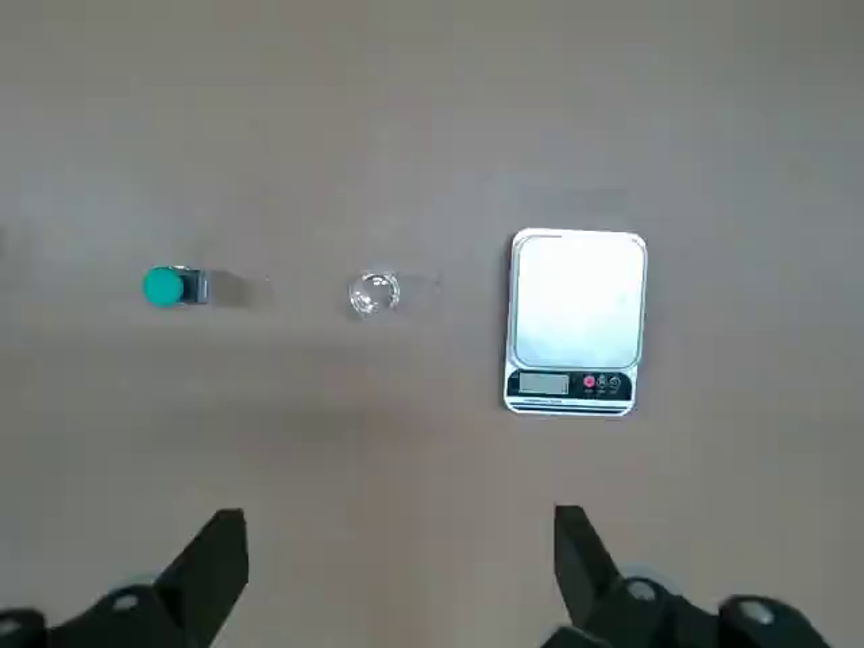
To centre the green button near [164, 284], which direction would be counterproductive to pan, left or right?
a. left
b. right
b
Starting from the centre of the picture, which direction leads toward the green button near [164, 284], right or left?
a. right
b. left
b
The scale near [577, 282] would fall on which page of a book spread, left or right, if the image is printed mirrored?
a. right
b. left
b
Does the scale near [577, 282] come after or before the image centre in a left-to-right scan?
a. before
b. after
b
